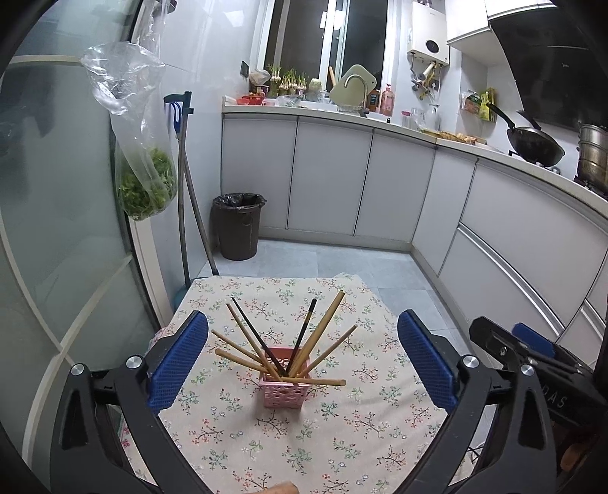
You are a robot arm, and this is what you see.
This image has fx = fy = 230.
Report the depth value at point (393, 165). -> Approx. 47.6 inches.
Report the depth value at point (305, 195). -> Approx. 51.4 inches.
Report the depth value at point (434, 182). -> Approx. 46.9 inches.
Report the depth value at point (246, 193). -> Approx. 50.0 inches.
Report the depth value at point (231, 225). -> Approx. 43.7 inches.
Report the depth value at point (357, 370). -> Approx. 17.1 inches.
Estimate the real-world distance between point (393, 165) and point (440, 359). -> Approx. 52.4 inches.
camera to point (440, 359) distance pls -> Approx. 2.8 inches.
